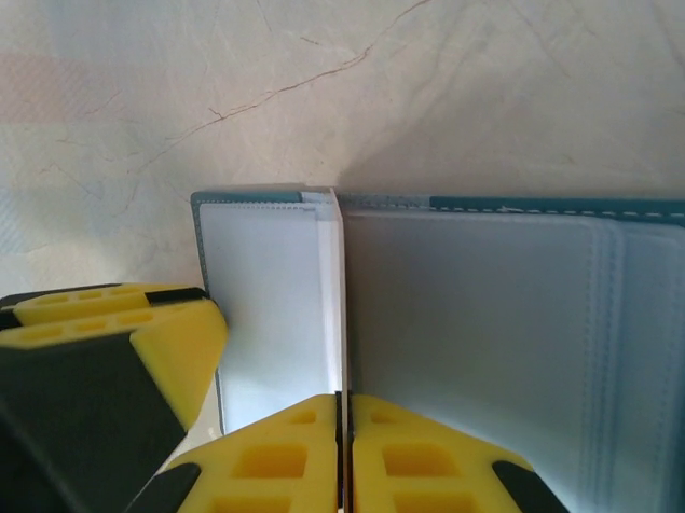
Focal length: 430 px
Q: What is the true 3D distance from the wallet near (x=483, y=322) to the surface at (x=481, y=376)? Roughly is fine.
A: Approx. 14mm
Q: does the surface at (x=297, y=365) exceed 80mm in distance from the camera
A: Yep
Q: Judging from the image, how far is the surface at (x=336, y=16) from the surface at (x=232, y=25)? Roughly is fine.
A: Approx. 41mm
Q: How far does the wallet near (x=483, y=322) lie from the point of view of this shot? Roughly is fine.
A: Approx. 99mm
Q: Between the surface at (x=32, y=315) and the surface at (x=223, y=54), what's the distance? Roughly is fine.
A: Approx. 105mm
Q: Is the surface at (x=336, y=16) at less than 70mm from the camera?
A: Nope
